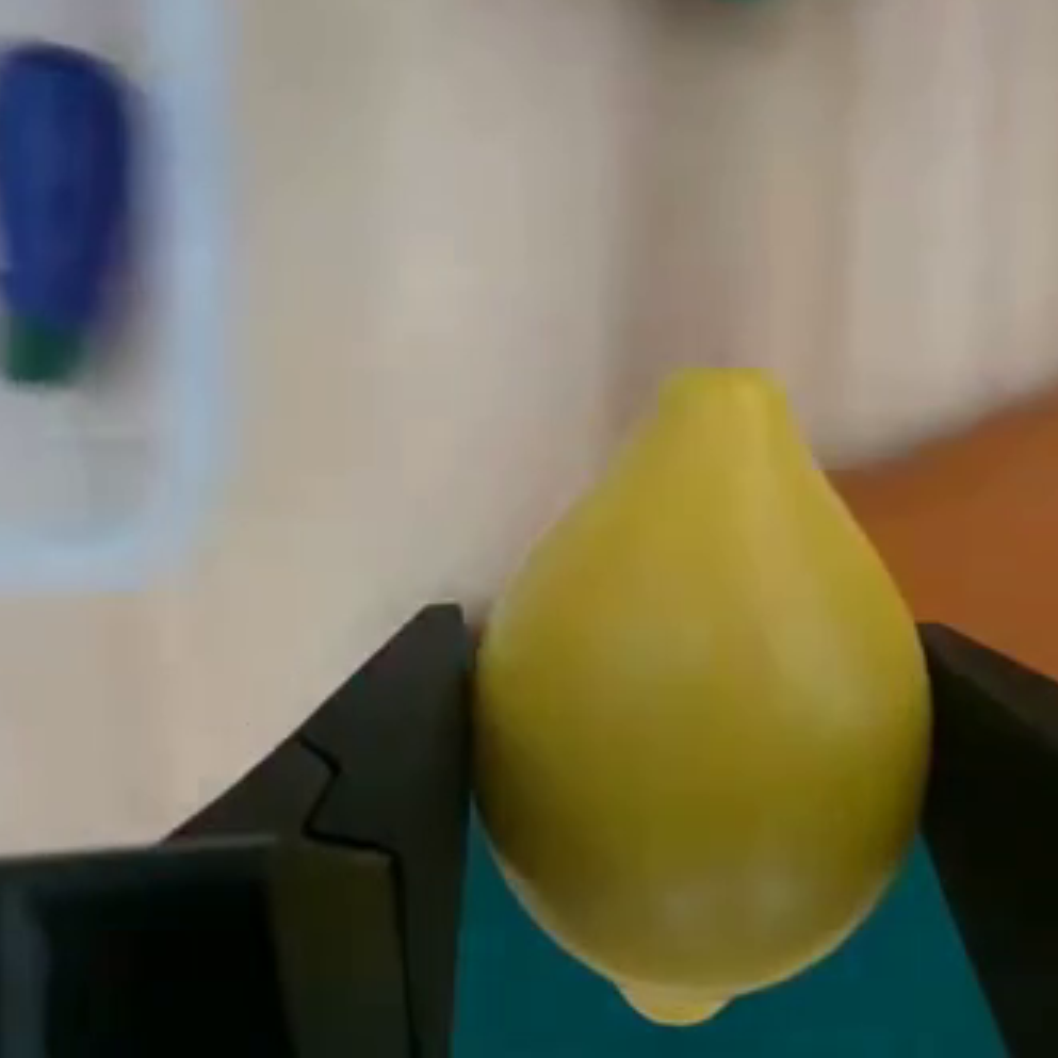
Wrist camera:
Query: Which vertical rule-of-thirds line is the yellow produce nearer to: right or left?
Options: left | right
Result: right
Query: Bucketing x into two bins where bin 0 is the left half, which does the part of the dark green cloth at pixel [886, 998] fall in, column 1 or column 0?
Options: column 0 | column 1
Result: column 1
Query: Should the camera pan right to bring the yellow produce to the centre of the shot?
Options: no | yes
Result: yes
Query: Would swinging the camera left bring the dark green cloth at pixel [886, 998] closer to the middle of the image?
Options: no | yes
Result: no
